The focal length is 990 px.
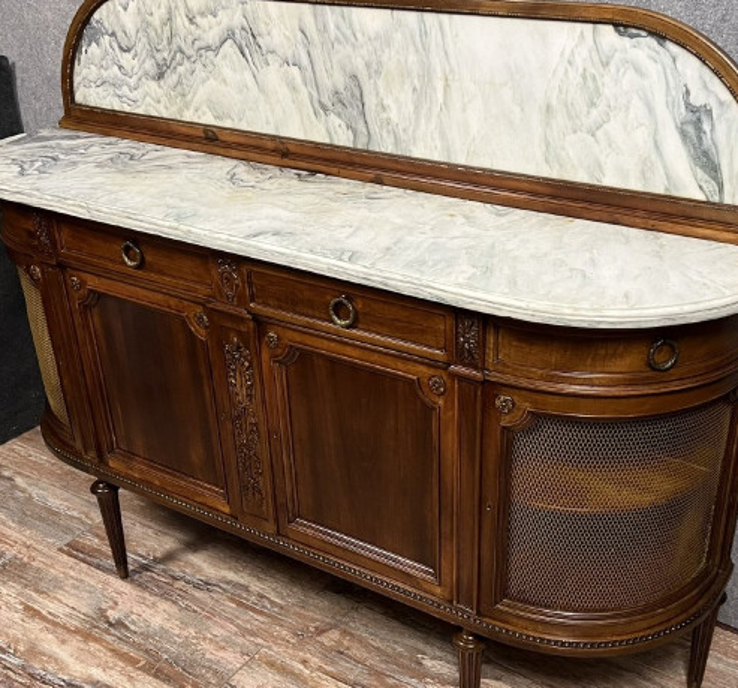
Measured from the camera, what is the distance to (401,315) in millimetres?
1184

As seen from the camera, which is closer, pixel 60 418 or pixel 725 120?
pixel 725 120

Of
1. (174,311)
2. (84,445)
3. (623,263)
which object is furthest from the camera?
(84,445)

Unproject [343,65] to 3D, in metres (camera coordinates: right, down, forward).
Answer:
(-0.04, -0.40, 1.44)

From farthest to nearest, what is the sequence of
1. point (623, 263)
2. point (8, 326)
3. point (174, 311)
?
point (8, 326), point (174, 311), point (623, 263)

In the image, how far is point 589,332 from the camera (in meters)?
1.07

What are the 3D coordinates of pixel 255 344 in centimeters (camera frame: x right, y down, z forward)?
(-15, 0, 135)

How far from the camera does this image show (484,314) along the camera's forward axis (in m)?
1.11

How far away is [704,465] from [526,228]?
370mm

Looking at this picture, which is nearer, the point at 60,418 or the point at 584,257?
the point at 584,257

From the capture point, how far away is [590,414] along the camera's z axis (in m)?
1.12

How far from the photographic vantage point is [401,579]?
4.52ft

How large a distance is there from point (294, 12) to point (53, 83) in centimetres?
74

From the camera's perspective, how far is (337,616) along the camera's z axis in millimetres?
1680

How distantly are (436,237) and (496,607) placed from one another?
0.49 meters

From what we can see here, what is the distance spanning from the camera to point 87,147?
5.43 ft

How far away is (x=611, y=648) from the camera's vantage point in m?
1.28

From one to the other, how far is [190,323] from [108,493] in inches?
18.4

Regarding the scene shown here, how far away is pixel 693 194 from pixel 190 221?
64cm

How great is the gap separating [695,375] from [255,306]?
22.3 inches

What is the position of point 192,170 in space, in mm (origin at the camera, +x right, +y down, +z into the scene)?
(-270, -266, 1526)

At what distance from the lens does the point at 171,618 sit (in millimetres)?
1702

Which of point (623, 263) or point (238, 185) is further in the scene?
point (238, 185)
